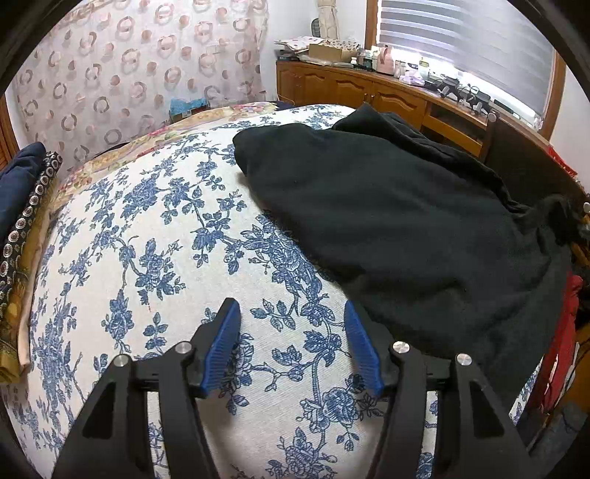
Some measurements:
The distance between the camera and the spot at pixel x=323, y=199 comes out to 158 mm.
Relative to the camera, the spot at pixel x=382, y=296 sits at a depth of 124 mm.
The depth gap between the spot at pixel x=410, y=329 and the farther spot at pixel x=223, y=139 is 159 mm.
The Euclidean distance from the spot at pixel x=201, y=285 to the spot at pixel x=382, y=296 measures 113 mm.
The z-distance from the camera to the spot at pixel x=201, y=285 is 137 mm.
